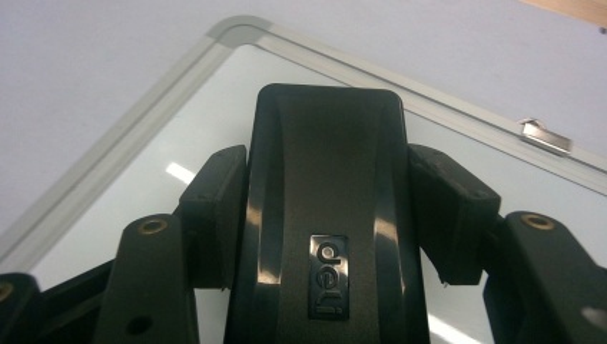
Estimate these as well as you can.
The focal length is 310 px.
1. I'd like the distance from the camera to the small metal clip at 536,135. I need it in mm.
133 mm.
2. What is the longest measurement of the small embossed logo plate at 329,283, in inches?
0.7 in.
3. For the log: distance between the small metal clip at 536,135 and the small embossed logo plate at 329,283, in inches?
4.7 in.
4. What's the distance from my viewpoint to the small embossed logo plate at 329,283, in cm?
7.3 cm.
